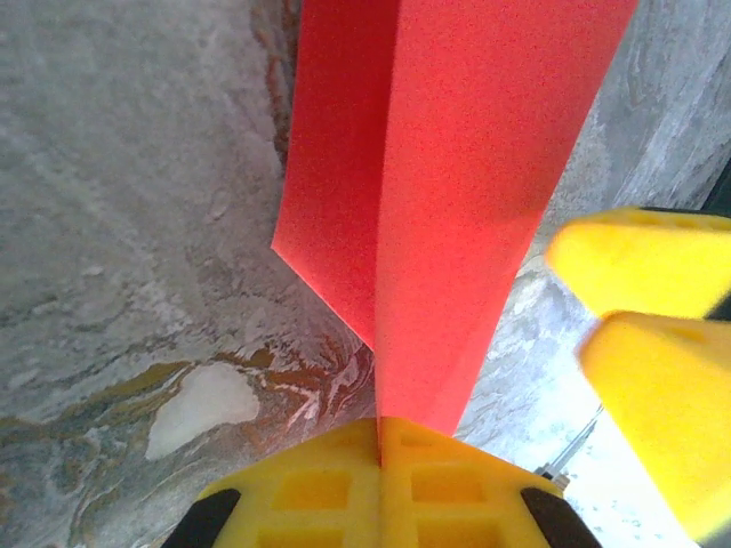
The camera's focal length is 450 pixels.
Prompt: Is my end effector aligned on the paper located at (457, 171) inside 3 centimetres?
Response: No

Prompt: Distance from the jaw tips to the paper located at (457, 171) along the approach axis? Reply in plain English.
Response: Measured along the approach axis, the fingertips are short of the paper located at (457, 171) by 3 centimetres.

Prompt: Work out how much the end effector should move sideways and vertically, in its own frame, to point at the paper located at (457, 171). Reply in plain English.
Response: In the gripper frame, pointing the fingers straight at the paper located at (457, 171) calls for a shift of 2 centimetres to the right and 5 centimetres up.

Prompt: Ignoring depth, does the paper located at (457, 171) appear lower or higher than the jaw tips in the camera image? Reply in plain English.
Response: In the camera image, the paper located at (457, 171) appears higher than the jaw tips.

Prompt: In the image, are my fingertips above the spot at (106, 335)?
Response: No.

